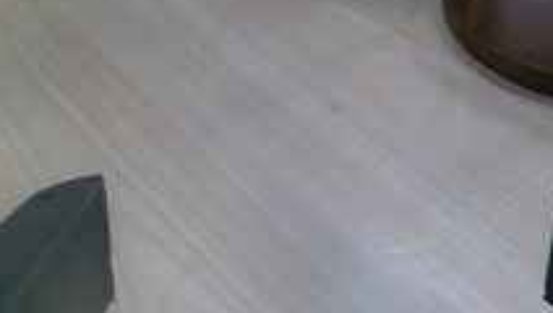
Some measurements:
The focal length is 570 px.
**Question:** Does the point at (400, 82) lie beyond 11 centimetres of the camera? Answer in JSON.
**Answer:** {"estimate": true}

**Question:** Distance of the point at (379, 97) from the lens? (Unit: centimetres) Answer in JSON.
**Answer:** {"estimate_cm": 18.6}

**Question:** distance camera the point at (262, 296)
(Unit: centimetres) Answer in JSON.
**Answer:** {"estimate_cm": 15.2}

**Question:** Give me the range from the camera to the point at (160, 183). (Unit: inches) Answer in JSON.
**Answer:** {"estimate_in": 7.4}

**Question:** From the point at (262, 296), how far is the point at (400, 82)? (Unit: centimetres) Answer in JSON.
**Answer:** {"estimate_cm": 8.5}

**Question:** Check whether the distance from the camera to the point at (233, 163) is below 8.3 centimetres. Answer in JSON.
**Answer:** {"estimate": false}

